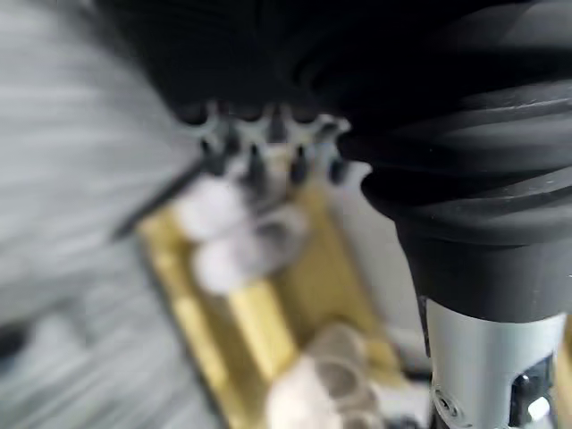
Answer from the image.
> How far from the camera would you say pixel (535, 248) is (inches)?
2.5 in.
> Has pixel (481, 229) got more than 4 in of space between it and the camera? Reply YES or NO.
NO.
> Is it the case that pixel (542, 28) lies farther from the camera than pixel (485, 364)? Reply YES or NO.
NO.
> From this vantage point, how far off is pixel (224, 16) (inches)?
2.4 in.
> Pixel (280, 77) is how far from the camera (inches)?
2.9 in.
